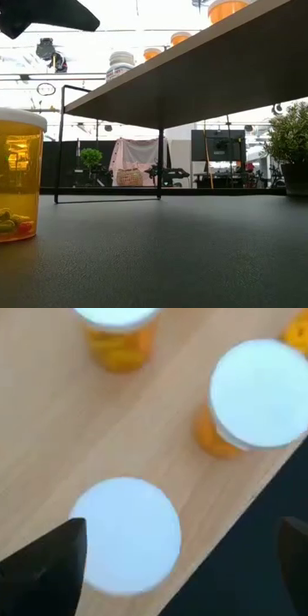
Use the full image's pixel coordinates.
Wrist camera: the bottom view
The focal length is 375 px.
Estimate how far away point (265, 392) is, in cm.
15.0
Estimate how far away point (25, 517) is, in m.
0.208
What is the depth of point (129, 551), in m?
0.143
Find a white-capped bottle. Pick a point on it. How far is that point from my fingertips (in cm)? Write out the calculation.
Where the fingertips would meet: at (180, 530), depth ≈ 10.9 cm
White-capped bottle: at (125, 535), depth ≈ 14.3 cm
Ahead = object depth − fingertip depth = 14.3 − 10.9 = 3.4 cm
Right of the fingertips ≈ -1.8 cm
Down from the fingertips ≈ 0.8 cm
Distance = √(ahead² + right² + down²) = √(3.4² + (-1.8)² + 0.8²) = 3.9 cm
